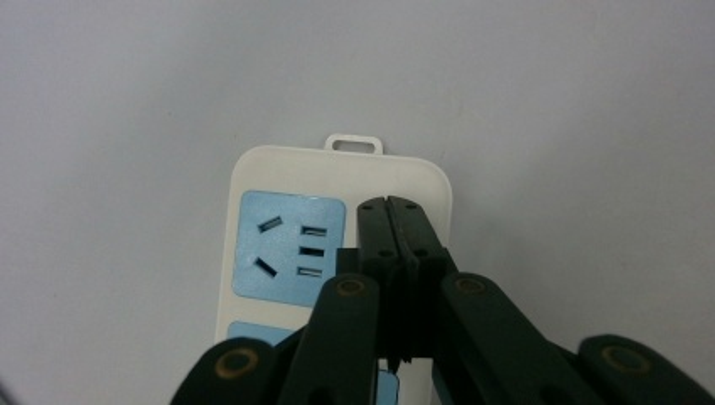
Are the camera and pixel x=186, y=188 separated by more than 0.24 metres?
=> no
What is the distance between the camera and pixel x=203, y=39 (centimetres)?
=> 15.2 centimetres
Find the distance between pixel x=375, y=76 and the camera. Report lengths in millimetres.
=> 142 millimetres
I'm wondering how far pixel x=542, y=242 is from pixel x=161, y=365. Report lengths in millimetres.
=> 161 millimetres
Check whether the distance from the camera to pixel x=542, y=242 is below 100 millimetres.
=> no
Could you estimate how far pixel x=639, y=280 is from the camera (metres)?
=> 0.128 metres
